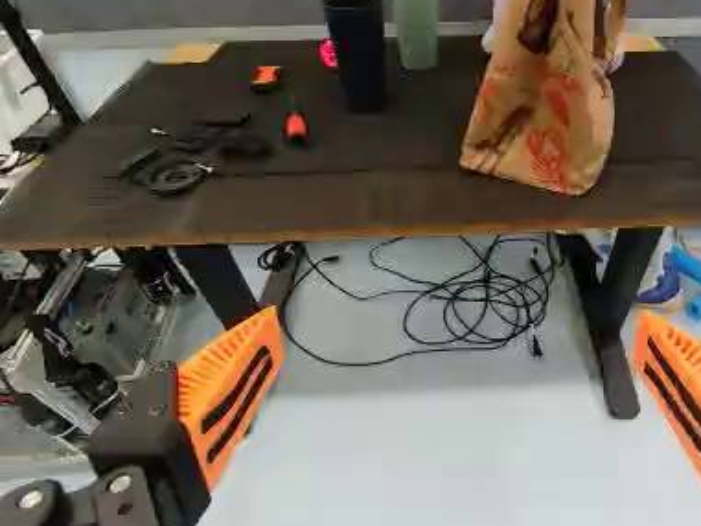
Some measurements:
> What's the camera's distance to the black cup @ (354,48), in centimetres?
Maybe 65.9 centimetres.
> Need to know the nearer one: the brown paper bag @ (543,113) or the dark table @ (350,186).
That's the brown paper bag.
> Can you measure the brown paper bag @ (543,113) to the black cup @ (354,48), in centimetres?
About 31.3 centimetres.
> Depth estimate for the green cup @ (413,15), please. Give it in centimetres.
Depth: 74.5 centimetres.
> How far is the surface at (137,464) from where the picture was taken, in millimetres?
About 127 millimetres from the camera.
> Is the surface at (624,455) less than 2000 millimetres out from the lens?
Yes.
